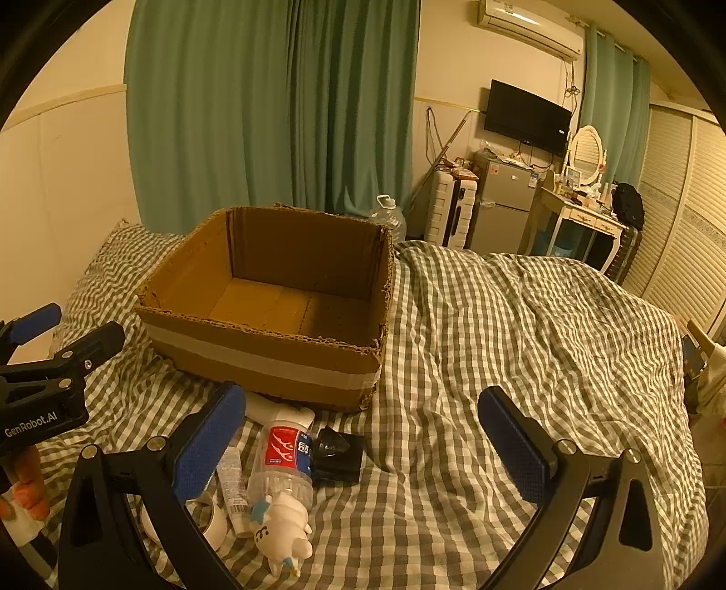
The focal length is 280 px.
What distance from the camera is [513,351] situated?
394 mm

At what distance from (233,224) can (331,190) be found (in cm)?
191.1

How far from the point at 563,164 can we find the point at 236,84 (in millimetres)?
2315

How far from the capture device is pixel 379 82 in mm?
1576

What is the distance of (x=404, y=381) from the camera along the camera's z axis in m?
0.347

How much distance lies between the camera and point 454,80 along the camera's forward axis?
1498 millimetres

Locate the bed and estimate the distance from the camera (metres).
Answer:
(521,317), 0.440 metres

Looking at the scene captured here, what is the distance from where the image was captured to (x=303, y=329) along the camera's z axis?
0.410 metres

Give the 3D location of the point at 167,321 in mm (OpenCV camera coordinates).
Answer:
(-195, 17, 229)

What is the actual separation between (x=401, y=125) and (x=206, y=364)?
2062 millimetres

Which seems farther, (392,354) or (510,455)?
(392,354)

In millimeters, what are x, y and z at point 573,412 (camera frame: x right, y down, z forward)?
(299, 153, 291)

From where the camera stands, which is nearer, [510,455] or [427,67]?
[510,455]

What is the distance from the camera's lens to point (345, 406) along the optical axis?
0.304 meters

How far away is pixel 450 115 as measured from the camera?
5.459ft

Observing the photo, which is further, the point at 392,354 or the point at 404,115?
the point at 404,115

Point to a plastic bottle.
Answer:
(284, 459)

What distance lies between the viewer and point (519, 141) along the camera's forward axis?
64.84 inches

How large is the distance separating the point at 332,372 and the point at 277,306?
226 mm

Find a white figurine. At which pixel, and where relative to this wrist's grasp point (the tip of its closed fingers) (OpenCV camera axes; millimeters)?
(282,533), offset (-65, 144, 29)
